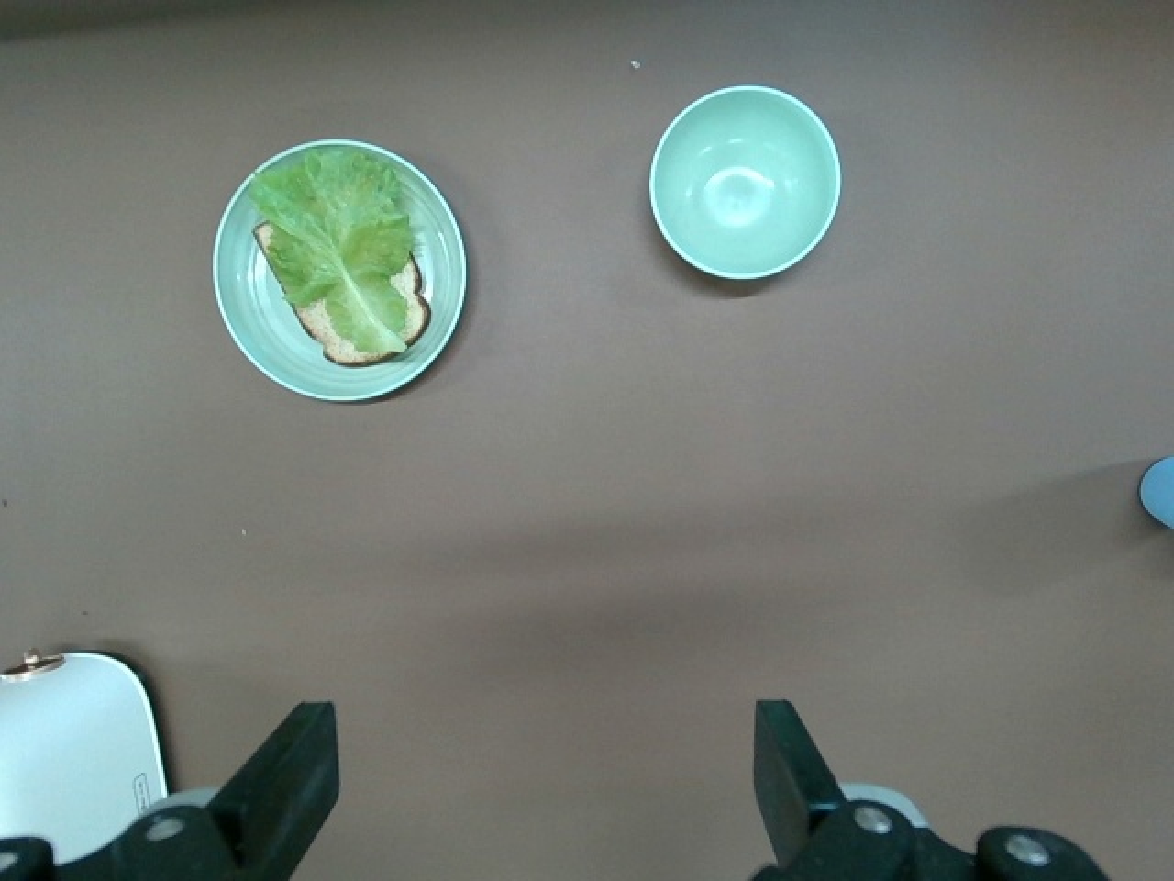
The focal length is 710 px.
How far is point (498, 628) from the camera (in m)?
0.595
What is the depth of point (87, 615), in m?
0.609
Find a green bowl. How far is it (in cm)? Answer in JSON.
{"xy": [743, 182], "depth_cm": 54.1}
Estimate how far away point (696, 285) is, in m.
0.562
